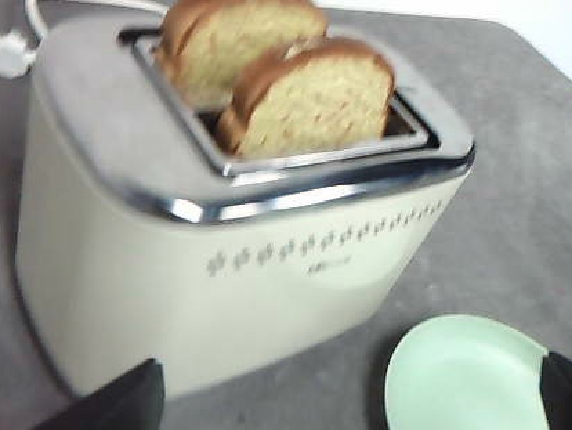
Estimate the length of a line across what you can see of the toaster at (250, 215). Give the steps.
Actual span ≈ 25.0 cm
Edges: (20, 194), (428, 232)
Span in the image = √((428 − 20)² + (232 − 194)²) = 410 px
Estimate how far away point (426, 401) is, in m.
0.48
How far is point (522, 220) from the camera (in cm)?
73.2
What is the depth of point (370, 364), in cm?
49.0
